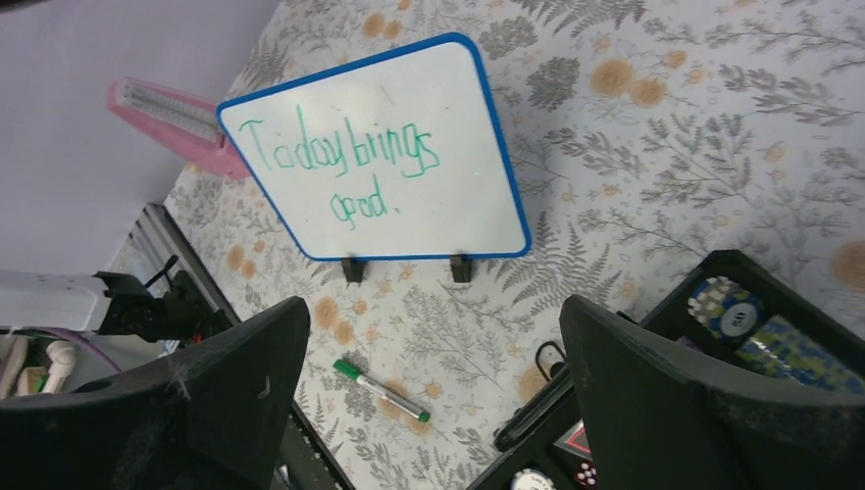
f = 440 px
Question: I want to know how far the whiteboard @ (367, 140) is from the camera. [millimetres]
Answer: Around 407mm.

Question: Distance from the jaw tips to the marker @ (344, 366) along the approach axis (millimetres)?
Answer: Around 150mm.

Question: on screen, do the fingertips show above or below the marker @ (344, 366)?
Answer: Above.

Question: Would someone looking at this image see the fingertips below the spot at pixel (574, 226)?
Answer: Yes.

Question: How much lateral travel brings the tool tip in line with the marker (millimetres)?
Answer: 111mm left.

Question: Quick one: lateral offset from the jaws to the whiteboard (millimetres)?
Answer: 64mm left.

